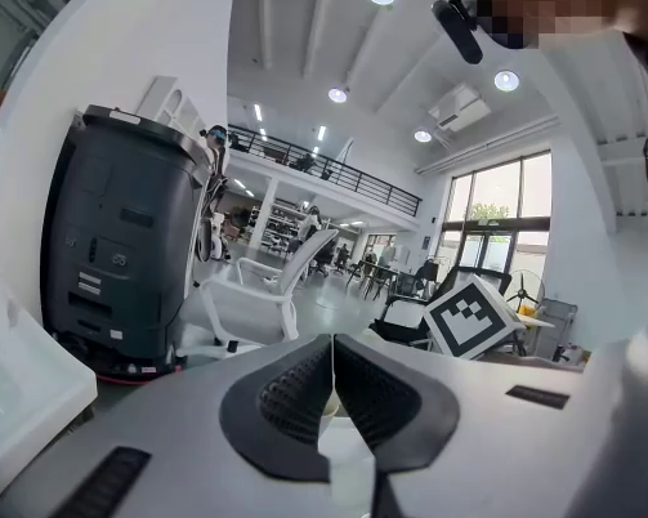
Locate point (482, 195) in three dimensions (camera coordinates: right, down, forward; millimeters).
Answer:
(4210, -1623, 4093)

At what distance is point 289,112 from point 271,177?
7.696ft

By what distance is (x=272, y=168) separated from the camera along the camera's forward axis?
5.01 meters

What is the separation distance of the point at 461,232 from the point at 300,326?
16.168ft

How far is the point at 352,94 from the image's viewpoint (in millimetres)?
4531

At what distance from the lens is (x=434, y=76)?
3109 mm

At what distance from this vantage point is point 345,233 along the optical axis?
6.42 metres

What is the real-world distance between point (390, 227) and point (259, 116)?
5730mm

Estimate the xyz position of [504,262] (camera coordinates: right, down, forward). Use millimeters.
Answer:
(3853, 153, 3256)

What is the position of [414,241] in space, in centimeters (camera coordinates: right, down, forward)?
(283.4, -51.7, 573.8)

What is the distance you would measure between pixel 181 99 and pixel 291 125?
16.542 feet

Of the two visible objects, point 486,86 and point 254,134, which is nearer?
point 486,86

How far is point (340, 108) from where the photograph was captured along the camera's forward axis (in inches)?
193.57

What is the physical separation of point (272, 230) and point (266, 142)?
8.866ft

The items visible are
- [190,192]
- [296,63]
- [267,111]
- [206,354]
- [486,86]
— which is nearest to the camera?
[190,192]

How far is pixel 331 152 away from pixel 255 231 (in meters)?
3.81

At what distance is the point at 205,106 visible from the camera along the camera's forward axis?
186.8 centimetres

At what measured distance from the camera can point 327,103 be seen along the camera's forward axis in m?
4.82

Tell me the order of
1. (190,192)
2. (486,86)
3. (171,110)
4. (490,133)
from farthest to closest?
(490,133) → (486,86) → (171,110) → (190,192)

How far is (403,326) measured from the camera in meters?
1.16

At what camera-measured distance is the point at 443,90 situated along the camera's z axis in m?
3.35

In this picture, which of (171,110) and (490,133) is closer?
(171,110)

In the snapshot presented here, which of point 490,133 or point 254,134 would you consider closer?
point 490,133
